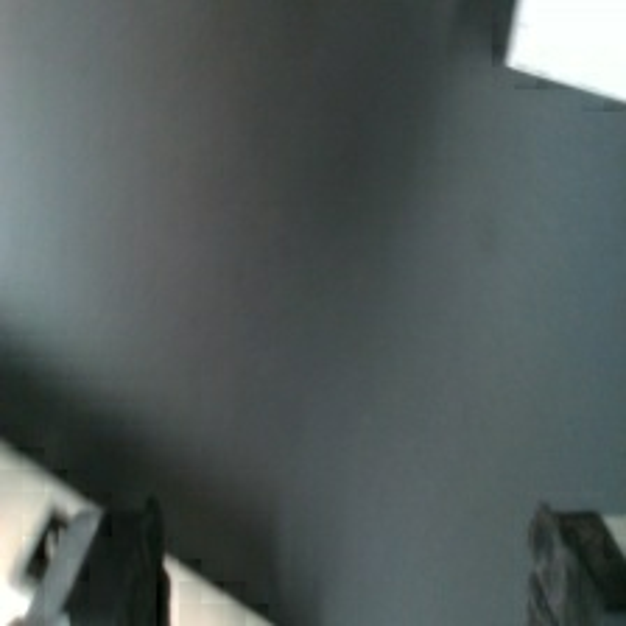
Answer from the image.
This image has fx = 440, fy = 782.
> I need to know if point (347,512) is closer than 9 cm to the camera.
No
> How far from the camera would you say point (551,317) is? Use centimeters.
15.2 cm
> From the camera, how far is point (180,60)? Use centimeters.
13.4 cm
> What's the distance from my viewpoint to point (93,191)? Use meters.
0.141 m
